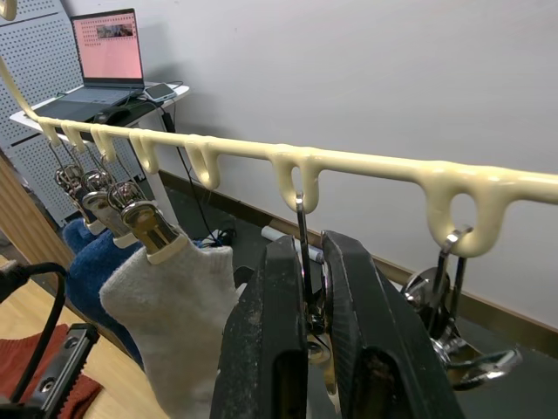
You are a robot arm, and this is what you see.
Can you tell how far point (375, 302) is from the camera? -> 6.7 cm
So how far away from us is point (429, 172) in this picture? -> 7.3 cm
What's the z-distance of point (92, 34) from the camera? -> 112.3 cm
